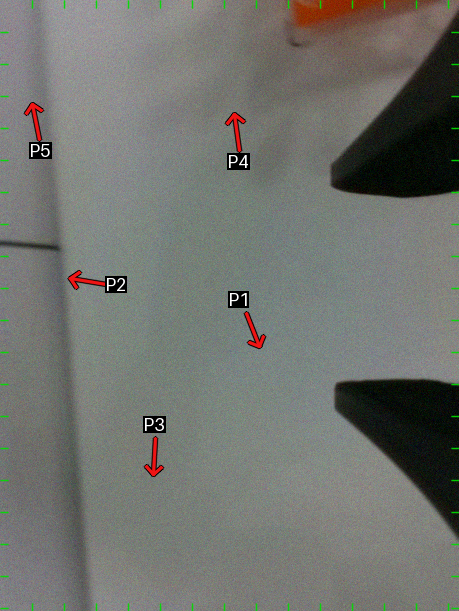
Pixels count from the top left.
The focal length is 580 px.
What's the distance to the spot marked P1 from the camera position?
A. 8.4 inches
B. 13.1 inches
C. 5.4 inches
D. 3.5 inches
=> B
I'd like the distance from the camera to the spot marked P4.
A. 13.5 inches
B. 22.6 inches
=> A
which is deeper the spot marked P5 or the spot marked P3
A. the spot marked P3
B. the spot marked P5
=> B
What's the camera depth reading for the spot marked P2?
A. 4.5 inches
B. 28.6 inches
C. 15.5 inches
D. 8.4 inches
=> C
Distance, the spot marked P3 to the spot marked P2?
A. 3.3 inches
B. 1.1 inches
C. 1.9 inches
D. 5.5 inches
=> D
